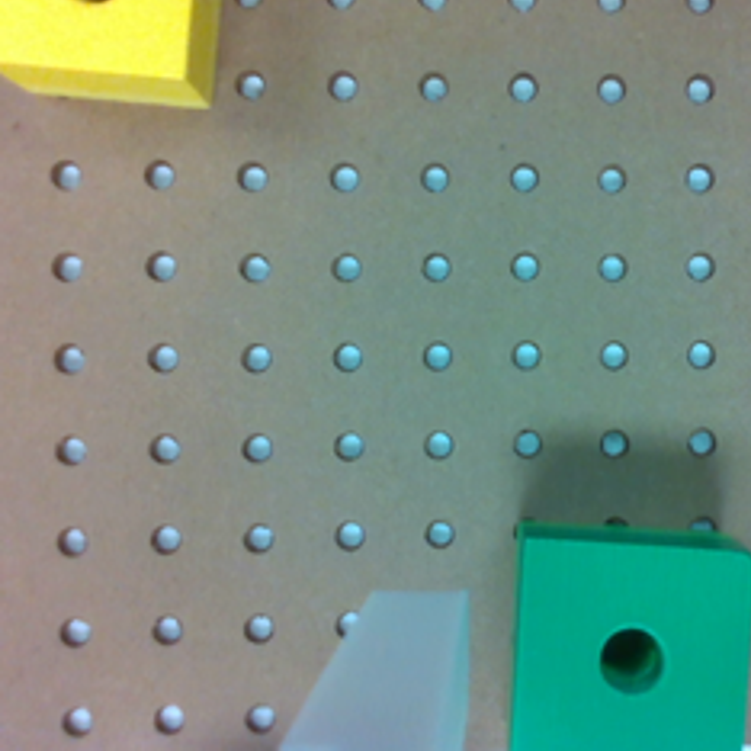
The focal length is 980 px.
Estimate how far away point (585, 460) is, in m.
0.274
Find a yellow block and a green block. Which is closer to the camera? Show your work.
Yellow block: pixel (120, 40), depth: about 23.9 cm
Green block: pixel (633, 633), depth: about 26.3 cm
Depths: 23.9 < 26.3
Closer to the camera: yellow block
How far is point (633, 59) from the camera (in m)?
0.274
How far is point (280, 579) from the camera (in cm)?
27.0
